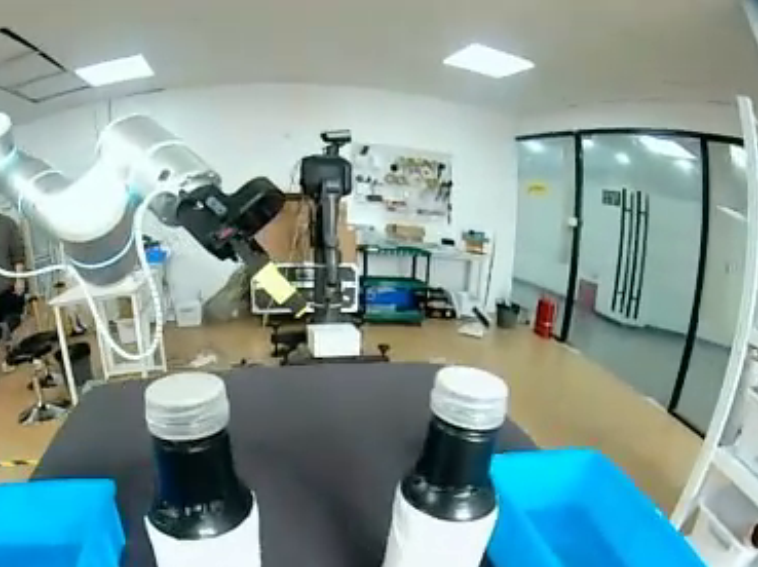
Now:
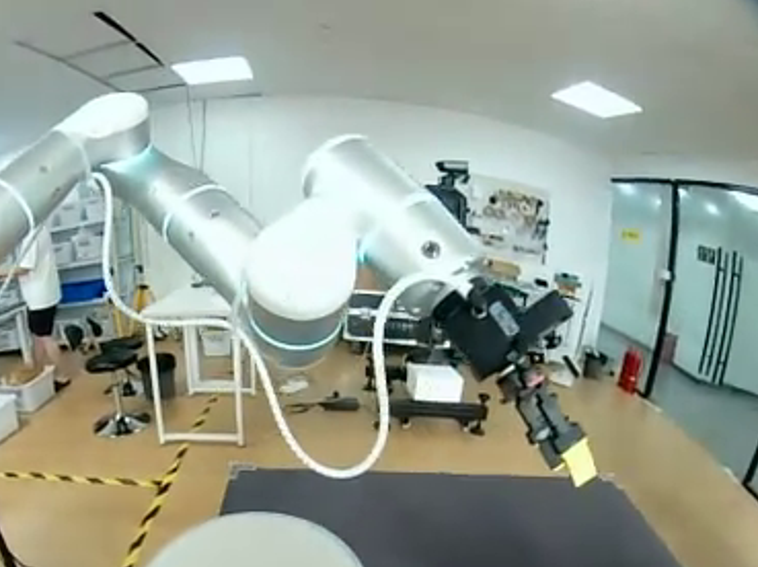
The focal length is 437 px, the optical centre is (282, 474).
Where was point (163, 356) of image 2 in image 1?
[78, 344]
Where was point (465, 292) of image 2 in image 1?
[187, 195]
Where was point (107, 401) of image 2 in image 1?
[30, 394]
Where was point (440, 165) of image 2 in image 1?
[324, 136]
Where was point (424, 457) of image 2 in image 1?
hidden
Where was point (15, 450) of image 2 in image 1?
out of view
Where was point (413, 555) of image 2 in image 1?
hidden
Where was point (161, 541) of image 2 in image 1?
hidden
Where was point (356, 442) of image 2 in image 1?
hidden
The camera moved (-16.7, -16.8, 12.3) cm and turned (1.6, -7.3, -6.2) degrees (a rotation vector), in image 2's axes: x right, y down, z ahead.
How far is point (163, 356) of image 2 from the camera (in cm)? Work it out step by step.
Match in image 1: (78, 344)
Lens distortion: too large to triangulate
Depth by eye ≈ 271.4 cm
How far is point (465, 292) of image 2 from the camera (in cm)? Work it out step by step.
Match in image 1: (187, 195)
Lens distortion: too large to triangulate
Depth by eye ≈ 31.0 cm
